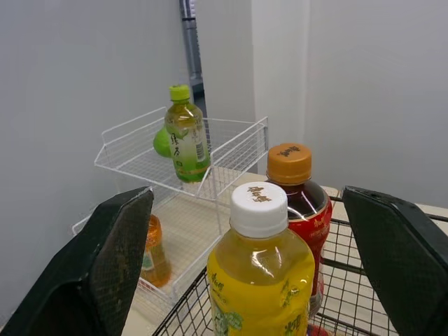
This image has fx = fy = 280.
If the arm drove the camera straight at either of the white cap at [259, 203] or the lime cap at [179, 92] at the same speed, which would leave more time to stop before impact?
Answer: the lime cap
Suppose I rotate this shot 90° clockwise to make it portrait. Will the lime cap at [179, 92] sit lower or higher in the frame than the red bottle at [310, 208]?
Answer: higher
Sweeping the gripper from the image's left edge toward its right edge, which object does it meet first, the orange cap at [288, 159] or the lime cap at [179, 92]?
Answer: the lime cap
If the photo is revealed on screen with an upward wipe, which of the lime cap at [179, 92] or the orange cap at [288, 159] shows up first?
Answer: the orange cap
